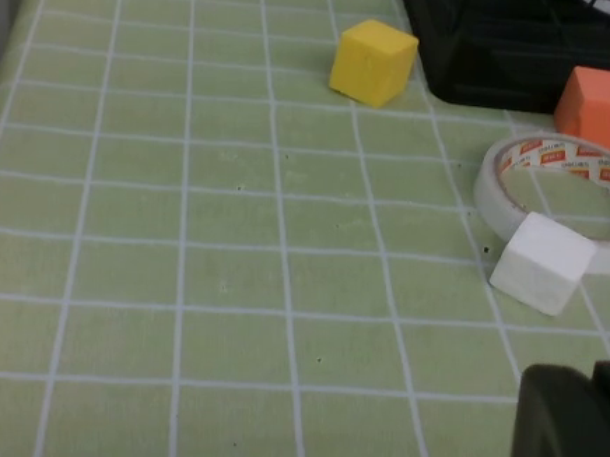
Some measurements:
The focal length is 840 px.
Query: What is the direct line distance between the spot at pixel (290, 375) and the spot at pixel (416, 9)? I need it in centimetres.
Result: 36.7 cm
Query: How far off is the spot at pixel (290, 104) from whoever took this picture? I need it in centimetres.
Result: 50.9 cm
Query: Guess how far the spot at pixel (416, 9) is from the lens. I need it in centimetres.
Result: 62.6 cm
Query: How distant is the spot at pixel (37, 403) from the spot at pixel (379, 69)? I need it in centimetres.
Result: 29.1 cm
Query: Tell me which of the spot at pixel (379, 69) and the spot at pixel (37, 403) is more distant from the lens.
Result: the spot at pixel (379, 69)
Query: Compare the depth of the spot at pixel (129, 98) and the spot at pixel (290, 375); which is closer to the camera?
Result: the spot at pixel (290, 375)
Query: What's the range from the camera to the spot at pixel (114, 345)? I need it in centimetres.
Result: 34.3 cm
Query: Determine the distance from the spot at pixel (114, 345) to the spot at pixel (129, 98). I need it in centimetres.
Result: 19.0 cm
